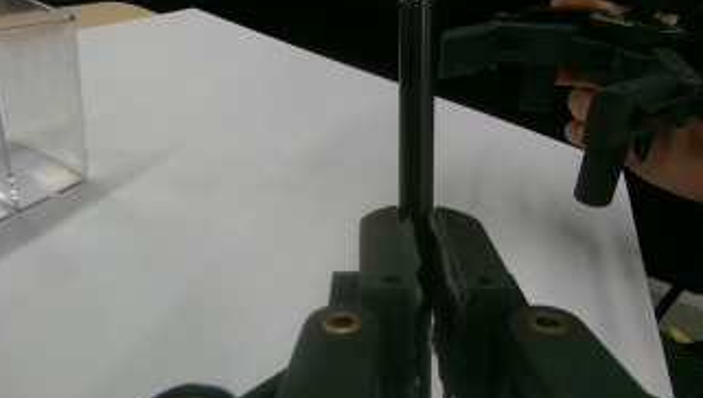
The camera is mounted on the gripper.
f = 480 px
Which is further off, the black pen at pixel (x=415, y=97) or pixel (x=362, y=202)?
pixel (x=362, y=202)
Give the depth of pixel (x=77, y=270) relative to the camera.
0.209 m
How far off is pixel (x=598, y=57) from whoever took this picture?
0.249 m
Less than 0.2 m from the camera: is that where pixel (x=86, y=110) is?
no
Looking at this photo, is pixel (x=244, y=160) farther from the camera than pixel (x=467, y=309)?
yes
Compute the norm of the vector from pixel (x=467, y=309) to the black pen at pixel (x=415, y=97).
0.038 m
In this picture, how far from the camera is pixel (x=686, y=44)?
0.225 m
